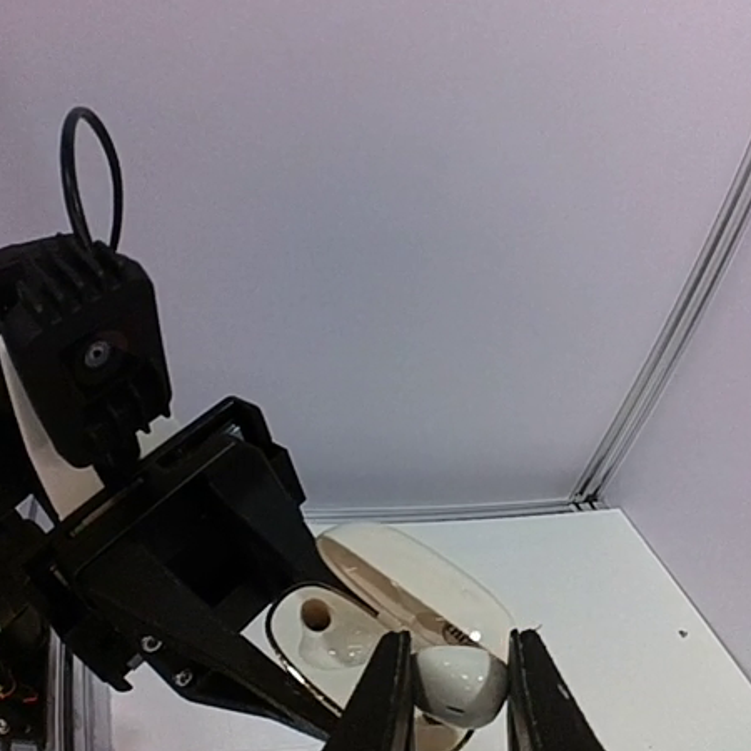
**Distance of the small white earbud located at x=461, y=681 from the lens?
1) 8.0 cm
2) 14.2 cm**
1

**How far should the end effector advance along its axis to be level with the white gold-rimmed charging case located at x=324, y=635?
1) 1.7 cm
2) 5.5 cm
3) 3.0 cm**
1

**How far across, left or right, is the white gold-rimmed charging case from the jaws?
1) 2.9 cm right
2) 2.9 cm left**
2

